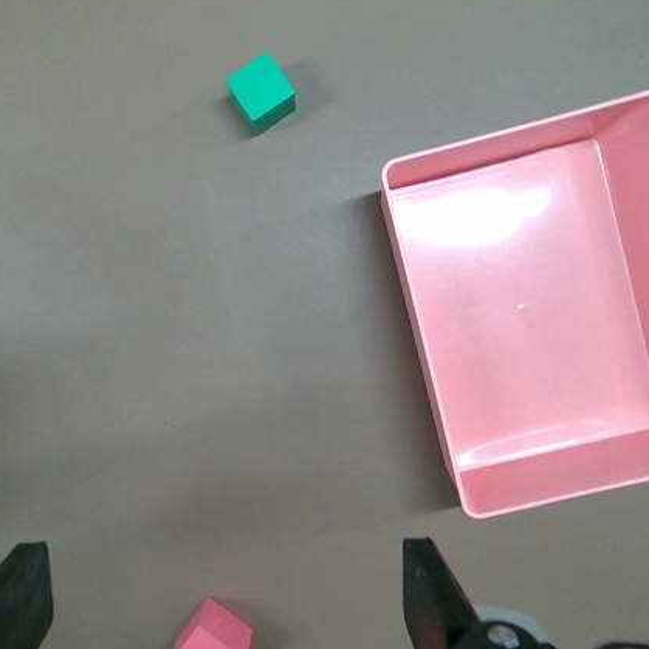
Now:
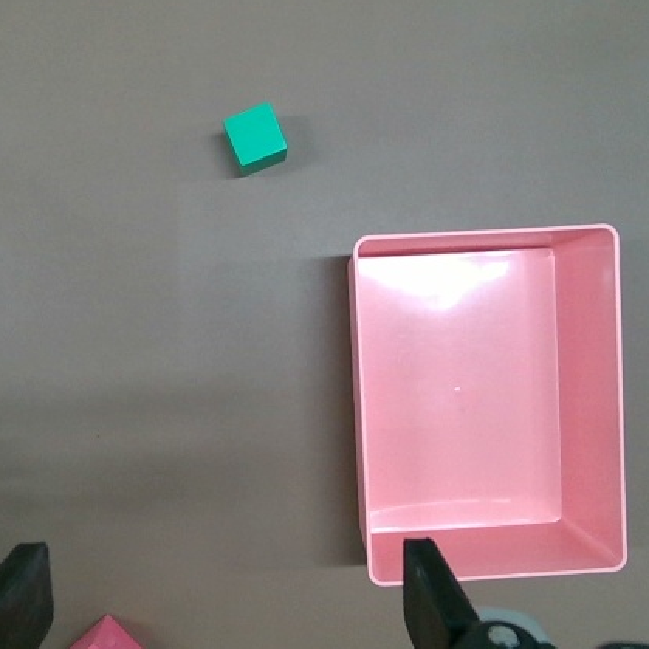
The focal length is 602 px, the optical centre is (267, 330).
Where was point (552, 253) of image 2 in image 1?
[595, 142]
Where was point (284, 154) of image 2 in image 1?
[293, 101]
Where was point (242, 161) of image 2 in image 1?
[252, 117]
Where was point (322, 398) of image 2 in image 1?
[382, 342]
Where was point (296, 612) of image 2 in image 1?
[397, 565]
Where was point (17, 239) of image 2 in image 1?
[51, 244]
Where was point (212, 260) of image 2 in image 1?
[243, 225]
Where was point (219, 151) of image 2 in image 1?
[228, 115]
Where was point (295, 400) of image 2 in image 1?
[353, 349]
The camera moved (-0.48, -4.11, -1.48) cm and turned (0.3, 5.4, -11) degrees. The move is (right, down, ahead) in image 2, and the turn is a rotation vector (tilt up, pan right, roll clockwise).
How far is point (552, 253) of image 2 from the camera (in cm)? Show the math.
Match in image 1: (595, 142)
Lens distortion: small
Corrected for the turn = (595, 142) rotated by (-0.3, -5.4, 11) degrees = (552, 212)
Parallax in y = 212 - 253 = -41 px
Pixels from centre = 212 - 330 = -118 px
Depth = (focal length · move down - pixels from centre · move ahead) / parallax = (602 · (-4.11) - (-118) · (-1.48)) / (-41) = (-2474.22 - 174.64) / (-41) = -2648.86 / (-41) = 64.6 cm
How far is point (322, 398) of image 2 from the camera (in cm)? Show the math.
Match in image 1: (382, 342)
Lens distortion: small
Corrected for the turn = (382, 342) rotated by (-0.3, -5.4, 11) degrees = (320, 361)
Parallax in y = 361 - 398 = -37 px
Pixels from centre = 361 - 330 = 31 px
Depth = (focal length · move down - pixels from centre · move ahead) / parallax = (602 · (-4.11) - 31 · (-1.48)) / (-37) = (-2474.22 - (-45.88)) / (-37) = -2428.34 / (-37) = 65.6 cm
